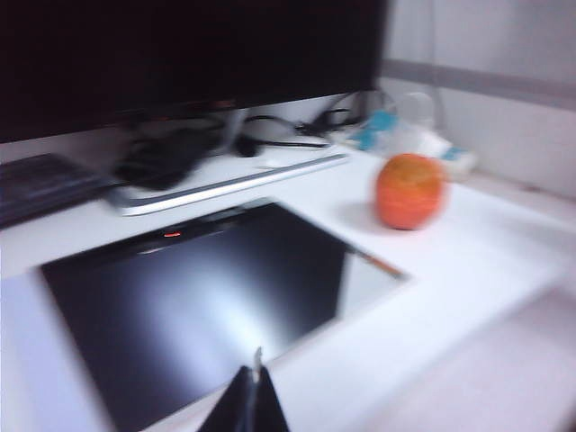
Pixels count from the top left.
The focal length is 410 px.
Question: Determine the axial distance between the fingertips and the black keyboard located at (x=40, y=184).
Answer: about 315 millimetres

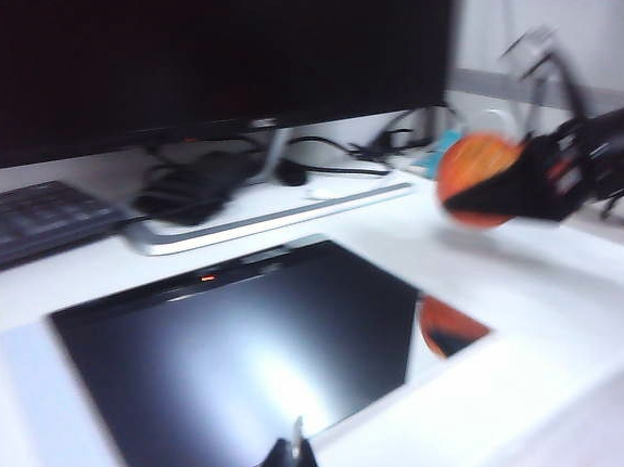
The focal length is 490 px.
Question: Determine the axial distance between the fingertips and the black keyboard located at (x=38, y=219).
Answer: about 317 millimetres

